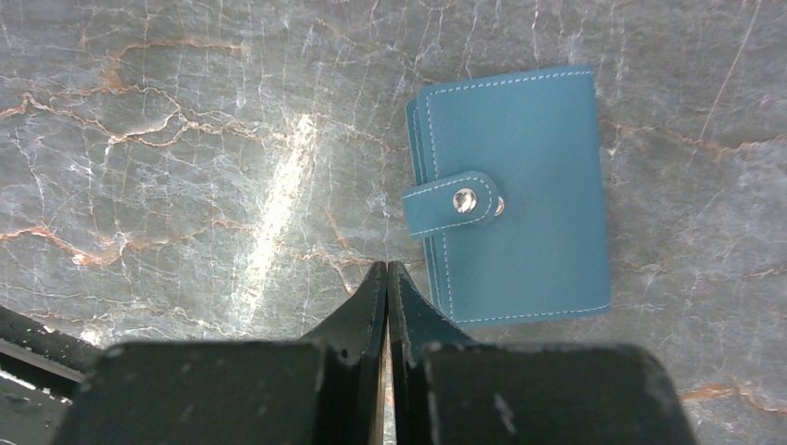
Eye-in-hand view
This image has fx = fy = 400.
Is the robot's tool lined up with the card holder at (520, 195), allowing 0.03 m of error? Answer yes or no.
No.
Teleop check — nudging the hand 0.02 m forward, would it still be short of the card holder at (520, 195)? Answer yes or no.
Yes.
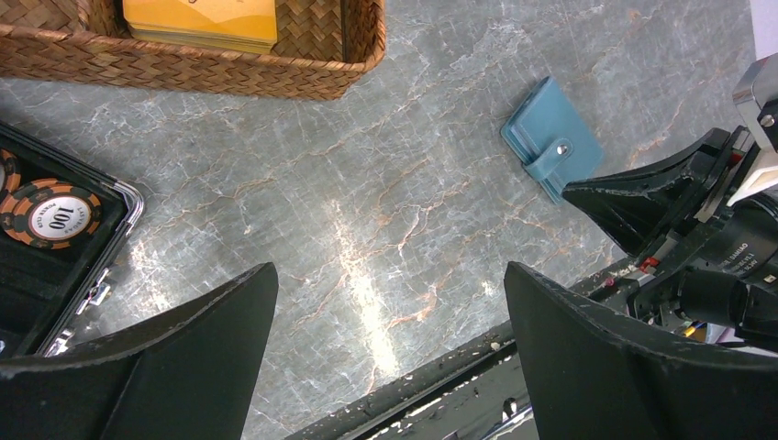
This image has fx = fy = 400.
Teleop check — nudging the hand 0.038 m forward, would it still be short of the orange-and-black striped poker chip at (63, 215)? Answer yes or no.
Yes.
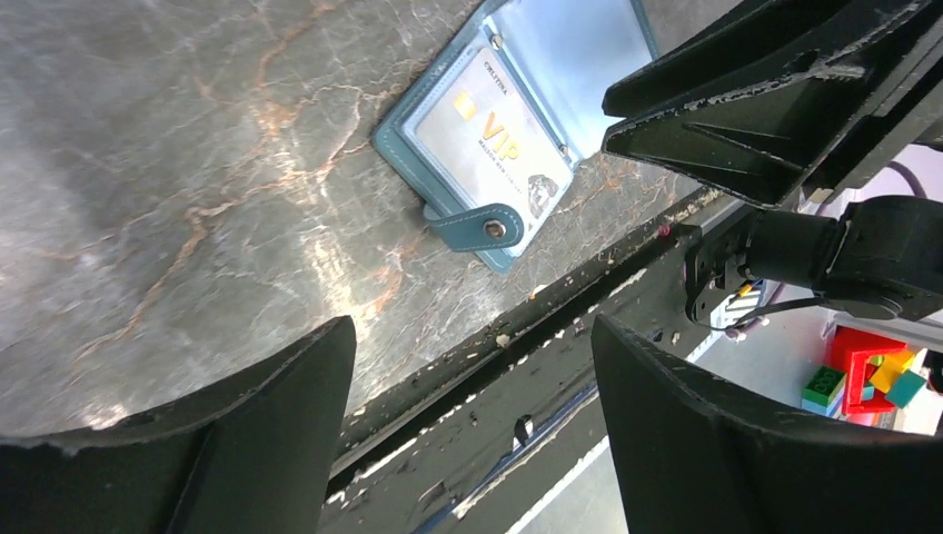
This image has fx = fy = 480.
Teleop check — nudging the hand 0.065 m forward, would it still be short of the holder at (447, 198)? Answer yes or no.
Yes.
